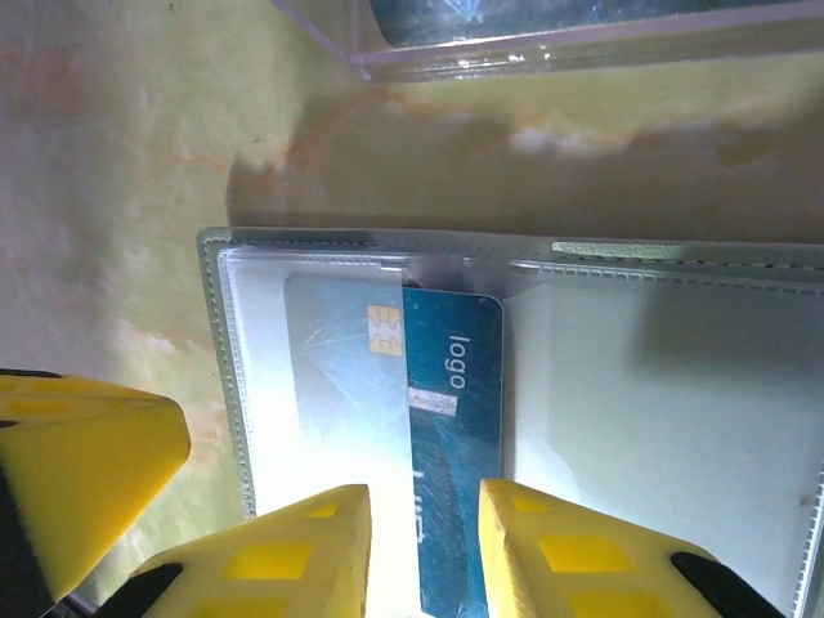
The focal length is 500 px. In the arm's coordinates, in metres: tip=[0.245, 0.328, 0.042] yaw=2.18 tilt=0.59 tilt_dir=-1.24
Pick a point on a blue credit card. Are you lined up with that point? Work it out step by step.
Blue credit card: pixel (353, 328)
Spot straight below the gripper: (472, 457)
Offset right in the picture ≈ -0.030 m
Offset up in the picture ≈ 0.026 m
Picture right, in the arm's axes = (cos(yaw), sin(yaw)) = (cos(2.18), sin(2.18)) = (-0.572, 0.820)
Picture up, in the arm's axes = (-sin(yaw), cos(yaw)) = (-0.820, -0.572)
Move = offset right × picture right + offset up × picture up = -0.030 × (-0.572, 0.820) + 0.026 × (-0.820, -0.572) = (-0.004, -0.039) m
Goal = tip + move = (0.245, 0.328) + (-0.004, -0.039) = (0.241, 0.289) m
Length of the move = √((-0.004)² + (-0.039)²) = 0.039 m
Lined up (within 0.02 m)? 0.039 ≥ 0.02, so no
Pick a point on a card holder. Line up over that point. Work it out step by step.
Card holder: pixel (664, 361)
Spot straight below the gripper: (472, 457)
Offset right in the picture ≈ 0.035 m
Offset up in the picture ≈ 0.028 m
Picture right, in the arm's axes = (cos(yaw), sin(yaw)) = (cos(2.18), sin(2.18)) = (-0.572, 0.820)
Picture up, in the arm's axes = (-sin(yaw), cos(yaw)) = (-0.820, -0.572)
Move = offset right × picture right + offset up × picture up = 0.035 × (-0.572, 0.820) + 0.028 × (-0.820, -0.572) = (-0.043, 0.013) m
Goal = tip + move = (0.245, 0.328) + (-0.043, 0.013) = (0.202, 0.341) m
Length of the move = √((-0.043)² + 0.013²) = 0.045 m
Lined up before the move (within 0.02 m)? 0.045 ≥ 0.02, so no
